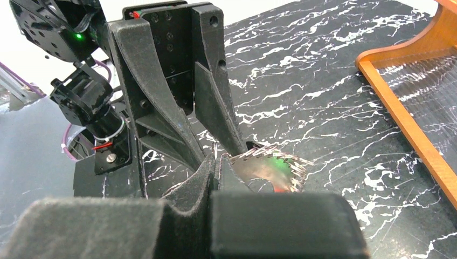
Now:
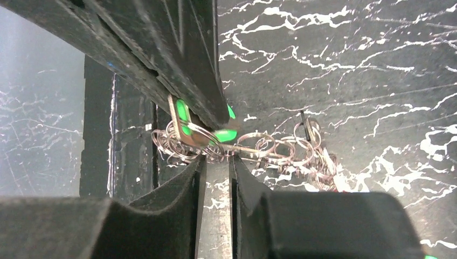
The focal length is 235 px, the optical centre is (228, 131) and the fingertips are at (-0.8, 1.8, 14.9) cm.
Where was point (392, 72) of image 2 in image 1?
[325, 138]
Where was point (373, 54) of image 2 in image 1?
[309, 129]
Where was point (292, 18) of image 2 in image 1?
[247, 116]
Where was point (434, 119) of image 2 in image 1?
[365, 162]
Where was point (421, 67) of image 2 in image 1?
[342, 132]
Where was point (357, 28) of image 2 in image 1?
[293, 116]
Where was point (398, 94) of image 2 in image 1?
[335, 151]
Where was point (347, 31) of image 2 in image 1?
[287, 119]
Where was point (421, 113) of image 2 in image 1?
[355, 160]
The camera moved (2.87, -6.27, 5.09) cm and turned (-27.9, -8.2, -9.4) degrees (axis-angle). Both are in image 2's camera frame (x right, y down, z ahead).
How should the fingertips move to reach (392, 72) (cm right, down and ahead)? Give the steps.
In image 1: (325, 138)
Lens distortion: small
Corrected for the turn = (325, 138) rotated by (27.9, 8.2, 9.4) degrees = (387, 35)
Disparity in y = 35 - 72 = -37 px
Pixels from centre = 35 - 131 = -96 px
Depth = (focal length * move down - pixels from centre * move ahead) / disparity = (235 * (-6.27) - (-96) * 5.09) / (-37) = (-1473.45 - (-488.64)) / (-37) = -984.81 / (-37) = 26.6 cm
Right of the camera ≈ 18.8 cm
Down from the camera ≈ -6.8 cm
From the fingertips = (right, down, depth) - fingertips = (18.8, -6.8, 26.6) - (-0.8, 1.8, 14.9) = (19.6, -8.6, 11.7) cm
Between the fingers? no
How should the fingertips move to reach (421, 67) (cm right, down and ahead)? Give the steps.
In image 1: (342, 132)
Lens distortion: small
Corrected for the turn = (342, 132) rotated by (27.9, 8.2, 9.4) degrees = (412, 30)
Disparity in y = 30 - 67 = -37 px
Pixels from centre = 30 - 131 = -101 px
Depth = (focal length * move down - pixels from centre * move ahead) / disparity = (235 * (-6.27) - (-101) * 5.09) / (-37) = (-1473.45 - (-514.09)) / (-37) = -959.36 / (-37) = 25.9 cm
Right of the camera ≈ 21.6 cm
Down from the camera ≈ -7.2 cm
From the fingertips = (right, down, depth) - fingertips = (21.6, -7.2, 25.9) - (-0.8, 1.8, 14.9) = (22.4, -9.0, 11.0) cm
Between the fingers? no
